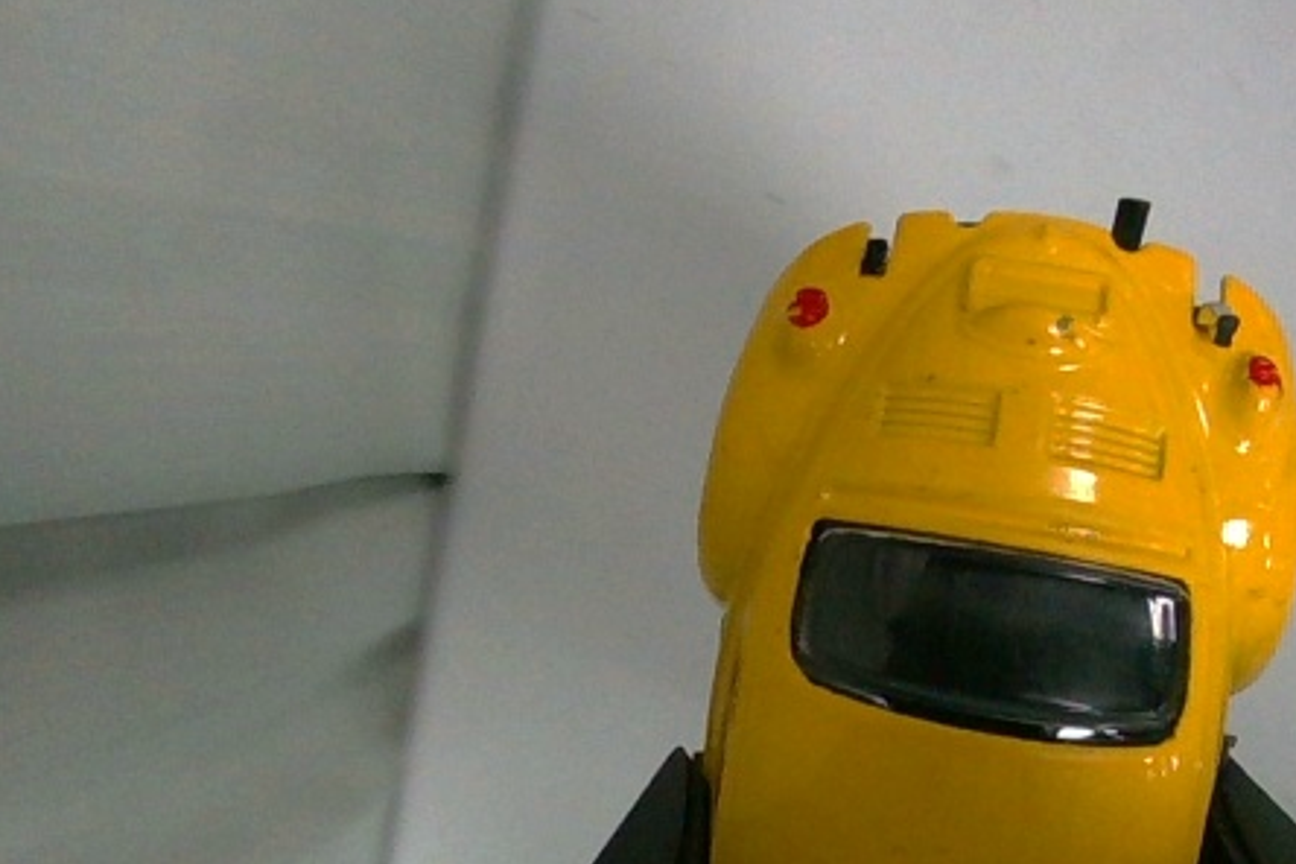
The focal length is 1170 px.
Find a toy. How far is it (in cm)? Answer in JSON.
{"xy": [1005, 518], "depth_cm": 7.7}
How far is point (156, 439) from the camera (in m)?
0.181
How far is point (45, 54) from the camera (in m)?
0.144
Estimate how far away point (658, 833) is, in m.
0.080
